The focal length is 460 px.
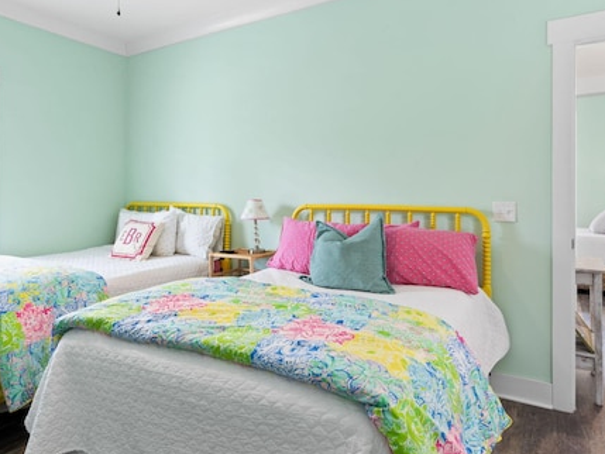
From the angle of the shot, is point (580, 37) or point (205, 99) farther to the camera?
point (205, 99)

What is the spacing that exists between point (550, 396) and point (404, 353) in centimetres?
174

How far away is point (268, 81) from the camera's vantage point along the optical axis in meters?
3.62

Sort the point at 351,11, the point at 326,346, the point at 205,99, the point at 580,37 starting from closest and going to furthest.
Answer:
the point at 326,346 → the point at 580,37 → the point at 351,11 → the point at 205,99

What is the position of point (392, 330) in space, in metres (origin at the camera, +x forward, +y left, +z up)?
(1.72, -0.32, -0.37)

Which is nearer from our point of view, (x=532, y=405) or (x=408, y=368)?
(x=408, y=368)

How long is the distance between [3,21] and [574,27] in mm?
3968

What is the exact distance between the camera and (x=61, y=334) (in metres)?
1.85

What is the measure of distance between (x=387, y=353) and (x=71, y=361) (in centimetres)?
118

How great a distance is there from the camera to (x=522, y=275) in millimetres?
2831

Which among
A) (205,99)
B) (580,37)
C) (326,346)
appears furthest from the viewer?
(205,99)

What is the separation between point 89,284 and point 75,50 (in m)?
2.42

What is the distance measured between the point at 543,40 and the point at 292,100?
5.49ft

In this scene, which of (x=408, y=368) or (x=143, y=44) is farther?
(x=143, y=44)

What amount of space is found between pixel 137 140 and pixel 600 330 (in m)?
3.96

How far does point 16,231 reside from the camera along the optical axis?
3600mm

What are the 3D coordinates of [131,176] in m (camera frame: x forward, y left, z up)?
(4.49, 1.72, 0.51)

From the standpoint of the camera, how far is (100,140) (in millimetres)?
4242

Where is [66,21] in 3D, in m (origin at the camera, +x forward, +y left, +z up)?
(3.78, 2.07, 1.80)

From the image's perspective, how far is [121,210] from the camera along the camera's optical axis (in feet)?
14.1

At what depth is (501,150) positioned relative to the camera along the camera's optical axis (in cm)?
282

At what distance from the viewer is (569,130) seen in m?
2.63

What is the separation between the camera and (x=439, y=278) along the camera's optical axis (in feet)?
8.55
